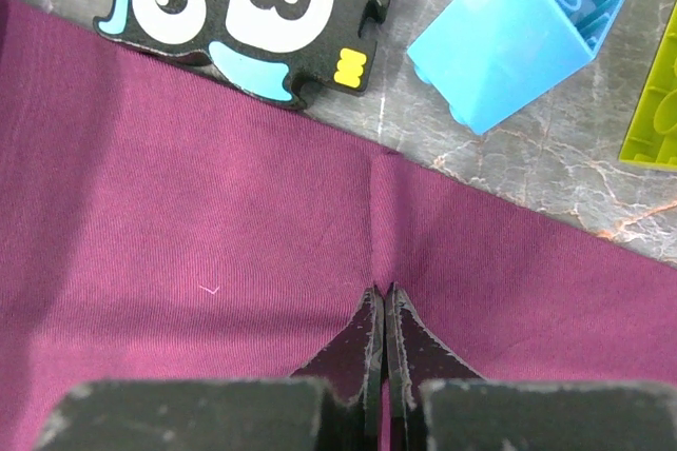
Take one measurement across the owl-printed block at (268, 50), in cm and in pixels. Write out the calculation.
Real size ≈ 6.2 cm
Edges: (137, 50), (375, 50)
Apparent size = 375 - 137 = 238 px
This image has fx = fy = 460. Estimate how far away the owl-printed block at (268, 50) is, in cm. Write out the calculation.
Depth = focal length × real size / apparent size = 460 × 6.2 / 238 = 12.0 cm
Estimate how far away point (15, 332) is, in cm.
14.1
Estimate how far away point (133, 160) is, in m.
0.133
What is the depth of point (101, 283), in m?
0.140
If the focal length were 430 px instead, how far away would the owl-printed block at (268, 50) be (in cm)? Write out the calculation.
Depth = focal length × real size / apparent size = 430 × 6.2 / 238 = 11.2 cm
